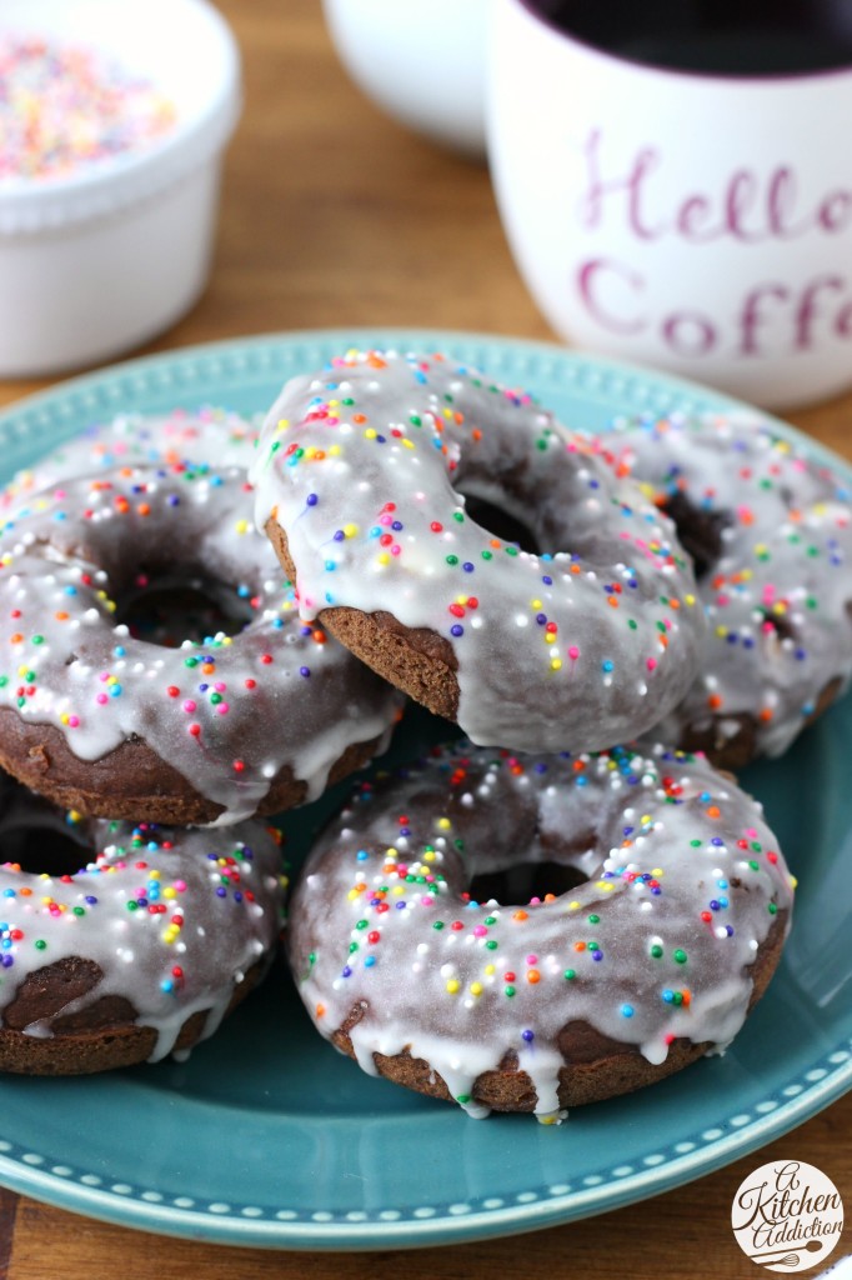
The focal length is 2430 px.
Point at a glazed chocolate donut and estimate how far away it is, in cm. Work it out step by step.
Position in the image: (549, 951)
Edge pixels: (291, 955), (791, 894)
Apparent size = sqrt((791 - 291)^2 + (955 - 894)^2) = 504 px
Real size: about 8.2 cm
Depth = focal length * real size / apparent size = 2430 * 8.2 / 504 = 39.5 cm
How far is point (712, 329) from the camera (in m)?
0.54
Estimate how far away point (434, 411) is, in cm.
41.6
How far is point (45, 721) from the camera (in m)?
0.40
